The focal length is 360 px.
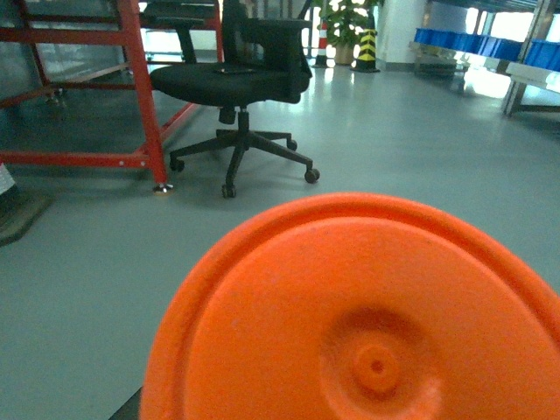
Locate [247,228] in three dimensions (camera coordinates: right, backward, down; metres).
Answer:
(-0.010, -0.092, 0.003)

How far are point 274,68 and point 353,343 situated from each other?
1.644 metres

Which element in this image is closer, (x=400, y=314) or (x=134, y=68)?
(x=400, y=314)

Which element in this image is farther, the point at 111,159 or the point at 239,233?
the point at 111,159

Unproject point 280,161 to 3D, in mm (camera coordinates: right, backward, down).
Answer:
(-29, -1764, -283)

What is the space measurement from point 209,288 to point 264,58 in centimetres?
167.4

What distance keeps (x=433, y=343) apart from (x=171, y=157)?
162.4cm

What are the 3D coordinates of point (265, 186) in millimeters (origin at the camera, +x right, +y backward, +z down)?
(-89, -1514, -134)

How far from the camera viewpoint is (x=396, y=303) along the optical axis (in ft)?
0.282

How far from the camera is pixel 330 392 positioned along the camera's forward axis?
0.083 metres

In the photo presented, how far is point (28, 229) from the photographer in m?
1.181

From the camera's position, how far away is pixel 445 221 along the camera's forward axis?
8.7 cm

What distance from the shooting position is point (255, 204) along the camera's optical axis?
1.376m

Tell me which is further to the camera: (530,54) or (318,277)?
(530,54)

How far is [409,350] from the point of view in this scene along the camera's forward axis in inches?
3.33

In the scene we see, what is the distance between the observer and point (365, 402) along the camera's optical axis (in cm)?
8.2

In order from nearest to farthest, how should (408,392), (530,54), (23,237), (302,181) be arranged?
(408,392)
(23,237)
(302,181)
(530,54)

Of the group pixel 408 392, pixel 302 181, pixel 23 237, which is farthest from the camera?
pixel 302 181

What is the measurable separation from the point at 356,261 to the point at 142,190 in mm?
1505

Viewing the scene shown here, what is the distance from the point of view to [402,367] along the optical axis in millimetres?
84

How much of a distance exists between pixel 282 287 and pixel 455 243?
4.4 centimetres

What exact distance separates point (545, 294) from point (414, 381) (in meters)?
0.038

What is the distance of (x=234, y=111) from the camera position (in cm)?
147.6
